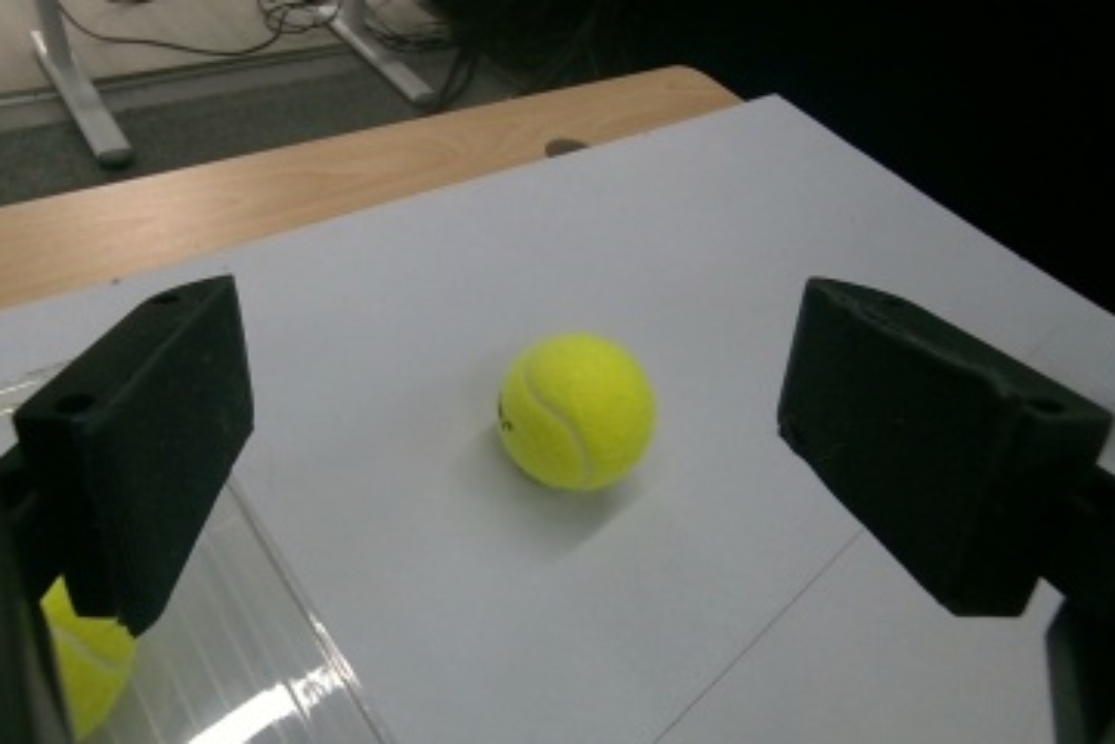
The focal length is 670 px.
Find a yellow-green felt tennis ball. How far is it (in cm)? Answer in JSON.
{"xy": [577, 410], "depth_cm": 25.8}
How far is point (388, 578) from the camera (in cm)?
25.6
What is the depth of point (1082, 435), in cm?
6.5
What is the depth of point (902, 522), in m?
0.079
